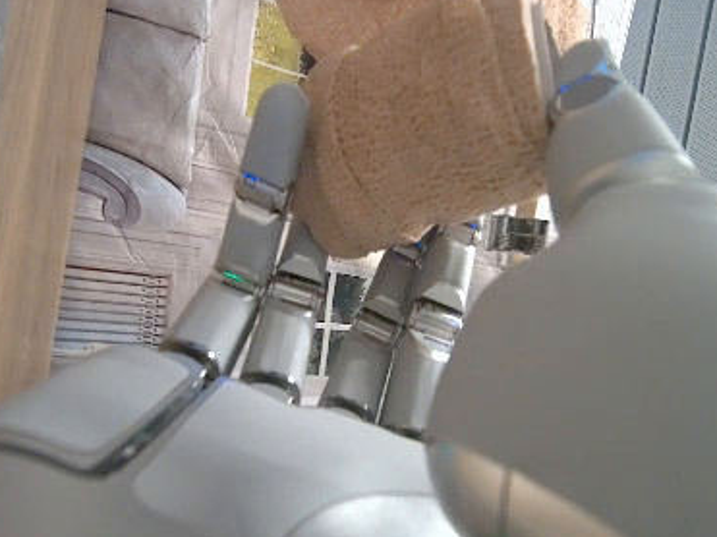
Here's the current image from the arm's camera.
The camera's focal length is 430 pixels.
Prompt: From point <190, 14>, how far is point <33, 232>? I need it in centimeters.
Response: 35.1 cm

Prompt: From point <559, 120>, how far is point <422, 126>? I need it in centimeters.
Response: 2.9 cm

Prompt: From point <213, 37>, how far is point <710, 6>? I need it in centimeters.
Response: 164.7 cm

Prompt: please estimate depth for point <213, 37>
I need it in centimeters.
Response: 63.4 cm

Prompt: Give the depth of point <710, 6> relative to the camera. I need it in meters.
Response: 1.449 m

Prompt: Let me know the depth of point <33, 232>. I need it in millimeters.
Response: 445 mm

